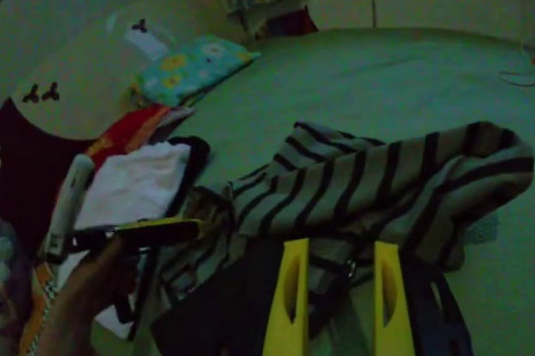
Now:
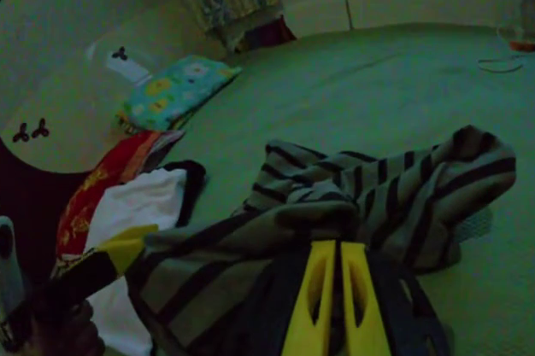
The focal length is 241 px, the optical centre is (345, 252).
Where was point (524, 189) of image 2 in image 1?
[532, 203]
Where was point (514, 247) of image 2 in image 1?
[518, 259]
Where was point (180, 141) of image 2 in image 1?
[190, 118]
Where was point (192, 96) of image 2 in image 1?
[207, 76]
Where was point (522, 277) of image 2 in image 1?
[524, 292]
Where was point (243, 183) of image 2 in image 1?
[249, 163]
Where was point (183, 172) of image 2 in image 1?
[187, 147]
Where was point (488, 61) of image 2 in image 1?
[508, 74]
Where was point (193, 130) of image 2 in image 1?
[204, 108]
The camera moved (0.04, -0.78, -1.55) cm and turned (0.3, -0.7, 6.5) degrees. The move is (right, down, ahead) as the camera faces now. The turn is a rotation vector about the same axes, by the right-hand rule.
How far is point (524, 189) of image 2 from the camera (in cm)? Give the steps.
Match in image 1: (532, 203)
Lens distortion: too large to triangulate
Estimated depth ≈ 32.4 cm
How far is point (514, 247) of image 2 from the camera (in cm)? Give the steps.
Match in image 1: (518, 259)
Lens distortion: too large to triangulate
Estimated depth ≈ 28.3 cm
